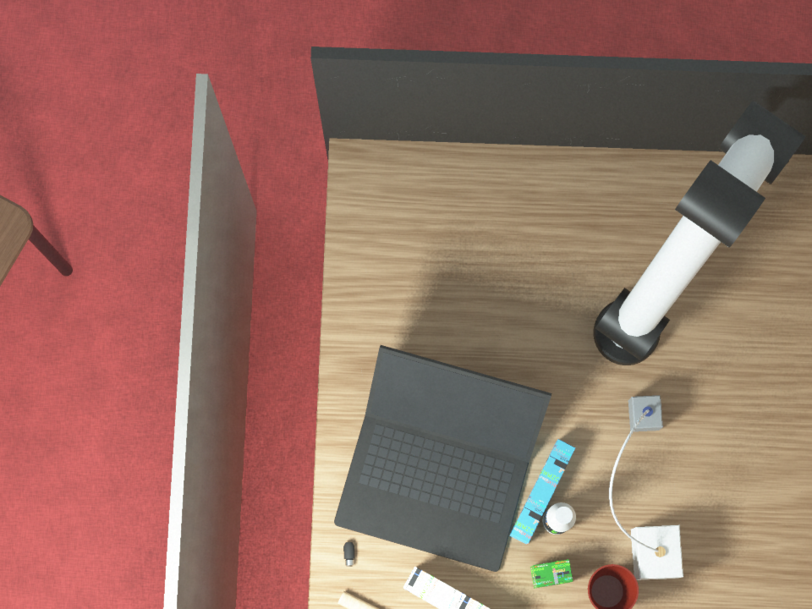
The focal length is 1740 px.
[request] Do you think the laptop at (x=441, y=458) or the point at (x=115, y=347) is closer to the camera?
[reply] laptop at (x=441, y=458)
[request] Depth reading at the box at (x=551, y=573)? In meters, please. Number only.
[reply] 3.06
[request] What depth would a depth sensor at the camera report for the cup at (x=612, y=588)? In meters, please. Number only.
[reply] 3.12
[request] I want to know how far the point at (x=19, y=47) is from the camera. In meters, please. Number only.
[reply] 4.04
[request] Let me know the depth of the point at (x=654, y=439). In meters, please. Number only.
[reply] 3.18
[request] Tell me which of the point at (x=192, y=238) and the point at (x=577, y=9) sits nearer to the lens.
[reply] point at (x=192, y=238)
